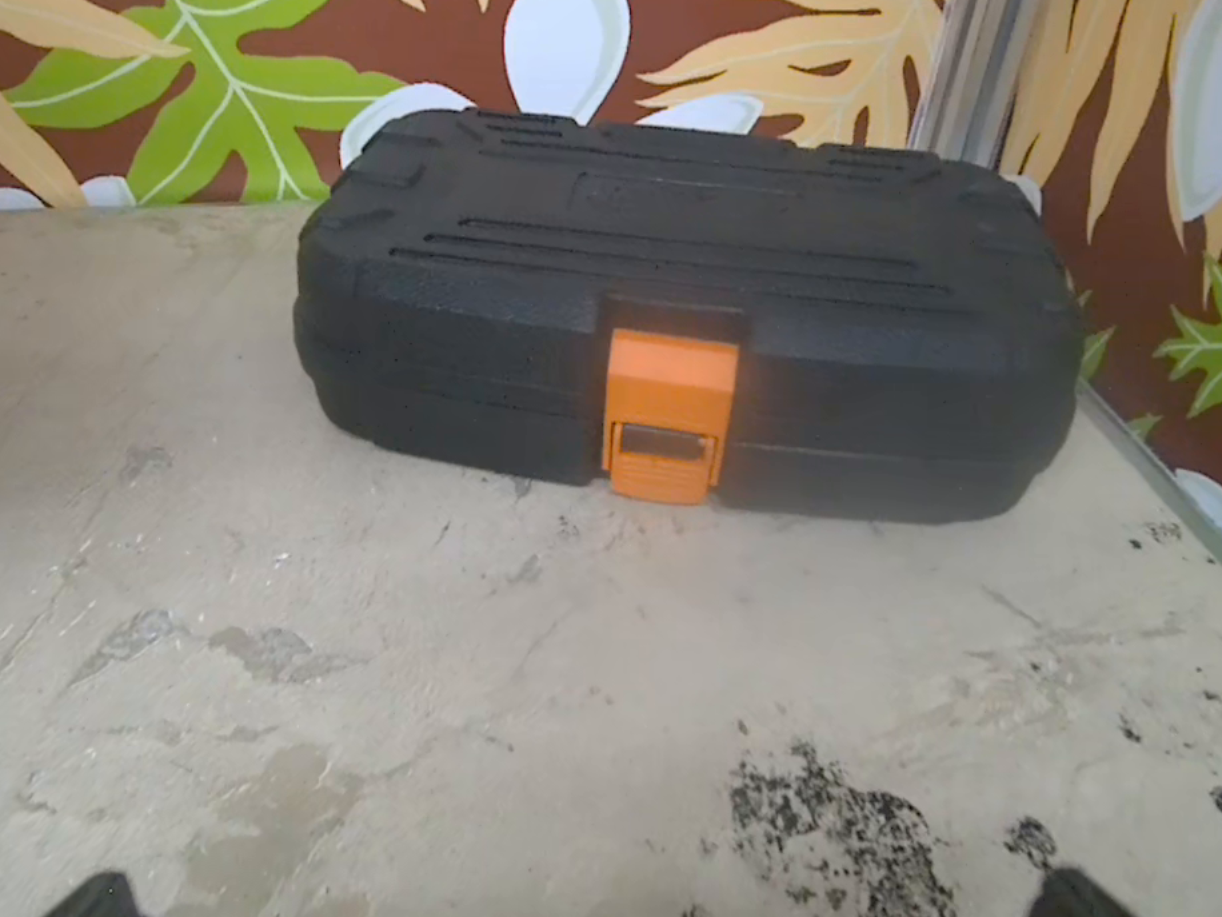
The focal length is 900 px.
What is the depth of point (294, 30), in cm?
43.9
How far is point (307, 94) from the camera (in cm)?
45.8
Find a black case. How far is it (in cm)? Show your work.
Pixel: (691, 307)
Edges: (296, 276), (1079, 356)
Size in the image = √((1079 - 296)² + (356 - 276)²) = 787 px
Physical size ≈ 23.2 cm
Depth = focal length × physical size / size in the image = 900 × 23.2 / 787 = 26.5 cm
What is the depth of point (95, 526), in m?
0.275
